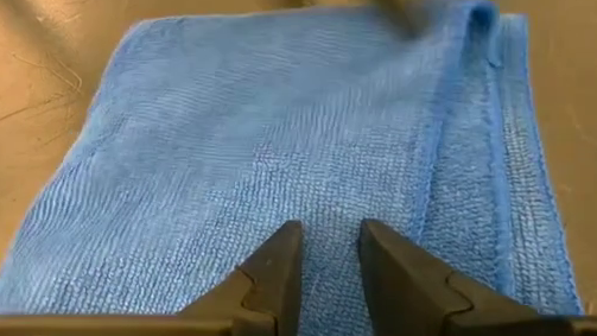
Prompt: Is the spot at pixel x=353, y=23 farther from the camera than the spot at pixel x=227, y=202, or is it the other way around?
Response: The spot at pixel x=353, y=23.

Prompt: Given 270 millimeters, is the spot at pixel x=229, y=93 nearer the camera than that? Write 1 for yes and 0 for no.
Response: 1

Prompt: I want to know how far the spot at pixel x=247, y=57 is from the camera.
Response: 147 millimeters.

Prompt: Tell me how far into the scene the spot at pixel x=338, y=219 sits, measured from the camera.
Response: 113 millimeters.

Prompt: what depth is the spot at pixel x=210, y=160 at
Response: 129 millimeters.

